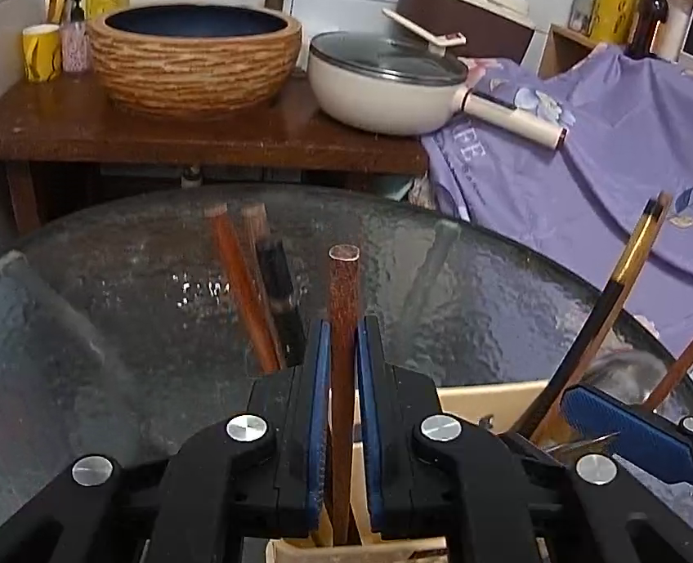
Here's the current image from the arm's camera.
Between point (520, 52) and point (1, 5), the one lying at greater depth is point (520, 52).
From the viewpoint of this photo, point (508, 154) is 78 cm away.
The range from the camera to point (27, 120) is 68 cm.
